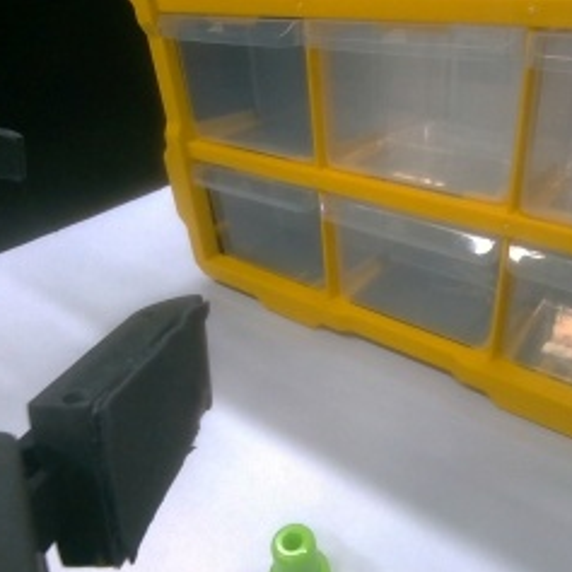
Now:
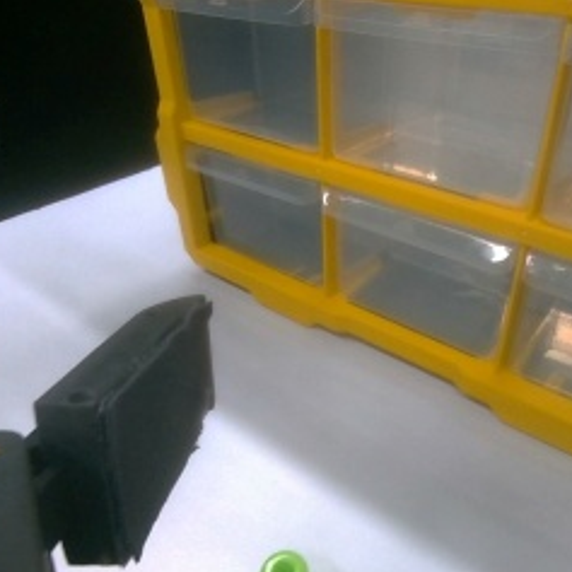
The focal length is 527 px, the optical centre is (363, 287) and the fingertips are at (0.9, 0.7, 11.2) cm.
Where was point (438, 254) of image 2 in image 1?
[428, 250]
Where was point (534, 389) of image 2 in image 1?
[527, 375]
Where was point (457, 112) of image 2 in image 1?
[443, 119]
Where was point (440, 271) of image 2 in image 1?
[438, 271]
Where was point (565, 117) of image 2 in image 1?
[535, 117]
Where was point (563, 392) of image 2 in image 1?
[554, 375]
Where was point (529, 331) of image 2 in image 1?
[521, 321]
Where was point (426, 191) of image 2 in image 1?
[414, 192]
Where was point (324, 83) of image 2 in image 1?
[316, 98]
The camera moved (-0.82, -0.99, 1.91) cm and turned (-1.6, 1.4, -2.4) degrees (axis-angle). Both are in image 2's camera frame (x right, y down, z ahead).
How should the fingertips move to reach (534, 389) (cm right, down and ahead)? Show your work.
Match in image 1: (527, 375)
Lens distortion: small
With the camera's turn undone = (527, 375) rotated by (1.6, -1.4, 2.4) degrees = (509, 366)
Disparity in x = 509 − 534 = -25 px
Pixels from centre = 509 − 363 = 146 px
Depth = (focal length × move right − pixels from centre × move ahead) / disparity = (527 × (-0.82) − 146 × 1.91) / (-25) = (-432.14 − 278.86) / (-25) = -711 / (-25) = 28.4 cm
Right of the camera = (x − centre x) × depth / focal length = (534 − 363) × 28.4 / 527 = 9.2 cm
Down from the camera = (y − centre y) × depth / focal length = (389 − 287) × 28.4 / 527 = 5.5 cm
Offset = (right, down, depth) − fingertips = (9.2, 5.5, 28.4) − (0.9, 0.7, 11.2) = (8.3, 4.8, 17.2) cm
Between the fingers? no
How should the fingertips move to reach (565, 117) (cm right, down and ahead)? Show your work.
Match in image 1: (535, 117)
Lens distortion: small
With the camera's turn undone = (535, 117) rotated by (1.6, -1.4, 2.4) degrees = (530, 109)
Disparity in x = 530 − 565 = -35 px
Pixels from centre = 530 − 363 = 167 px
Depth = (focal length × move right − pixels from centre × move ahead) / disparity = (527 × (-0.82) − 167 × 1.91) / (-35) = (-432.14 − 318.97) / (-35) = -751.11 / (-35) = 21.5 cm
Right of the camera = (x − centre x) × depth / focal length = (565 − 363) × 21.5 / 527 = 8.2 cm
Down from the camera = (y − centre y) × depth / focal length = (117 − 287) × 21.5 / 527 = -6.9 cm
Offset = (right, down, depth) − fingertips = (8.2, -6.9, 21.5) − (0.9, 0.7, 11.2) = (7.3, -7.6, 10.3) cm
Between the fingers? no
